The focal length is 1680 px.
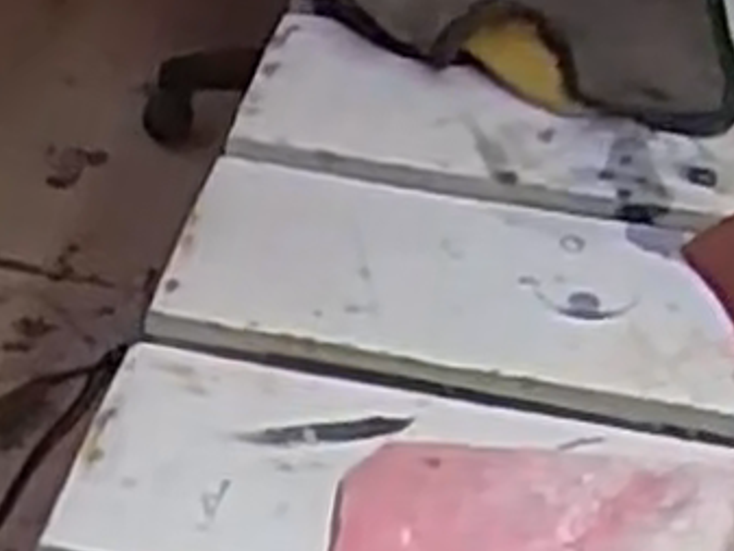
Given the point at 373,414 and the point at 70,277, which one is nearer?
the point at 373,414

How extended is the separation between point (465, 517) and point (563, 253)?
0.451ft

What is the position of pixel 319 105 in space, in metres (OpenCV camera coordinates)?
(-0.019, -0.069, 0.675)

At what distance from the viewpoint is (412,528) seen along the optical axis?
0.509m

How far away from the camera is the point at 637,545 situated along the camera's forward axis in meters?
0.505

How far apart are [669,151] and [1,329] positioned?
122.2 cm

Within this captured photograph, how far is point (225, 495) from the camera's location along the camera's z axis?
1.731 ft

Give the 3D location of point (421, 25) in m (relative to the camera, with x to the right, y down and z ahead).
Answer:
(0.023, -0.105, 0.701)

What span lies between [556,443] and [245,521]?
0.103m

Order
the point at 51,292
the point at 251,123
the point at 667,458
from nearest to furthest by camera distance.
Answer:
the point at 667,458, the point at 251,123, the point at 51,292

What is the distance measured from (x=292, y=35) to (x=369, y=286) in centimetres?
15.1

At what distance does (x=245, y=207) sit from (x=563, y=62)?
0.144 meters

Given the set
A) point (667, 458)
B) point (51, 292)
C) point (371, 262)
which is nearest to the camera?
point (667, 458)

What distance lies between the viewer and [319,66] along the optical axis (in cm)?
69.2

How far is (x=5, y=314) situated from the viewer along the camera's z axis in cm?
176.5

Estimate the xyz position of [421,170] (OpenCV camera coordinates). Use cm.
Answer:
(2.1, -4.0, 64.5)

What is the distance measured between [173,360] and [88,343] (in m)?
1.119

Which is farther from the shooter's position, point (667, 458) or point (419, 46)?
point (419, 46)

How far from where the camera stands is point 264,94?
2.232 feet

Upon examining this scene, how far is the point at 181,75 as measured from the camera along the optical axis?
189.4 cm

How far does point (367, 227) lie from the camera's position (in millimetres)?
618

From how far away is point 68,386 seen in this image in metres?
1.555

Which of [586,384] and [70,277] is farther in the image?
[70,277]
